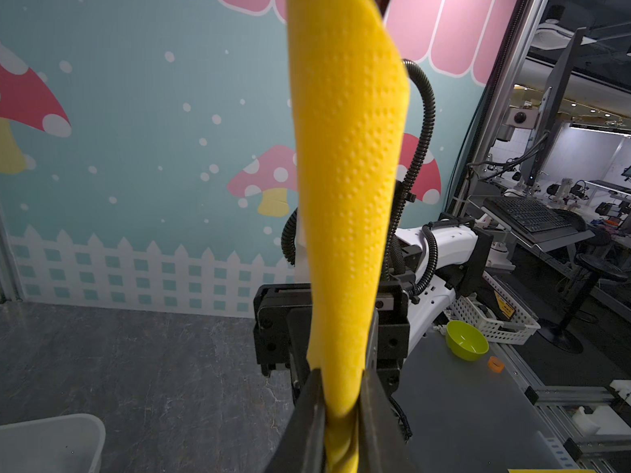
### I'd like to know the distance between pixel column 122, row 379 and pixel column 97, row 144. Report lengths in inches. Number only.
16.9

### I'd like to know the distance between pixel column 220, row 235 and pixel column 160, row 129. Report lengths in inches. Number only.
9.4

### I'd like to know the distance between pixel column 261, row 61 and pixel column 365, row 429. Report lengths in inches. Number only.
23.5

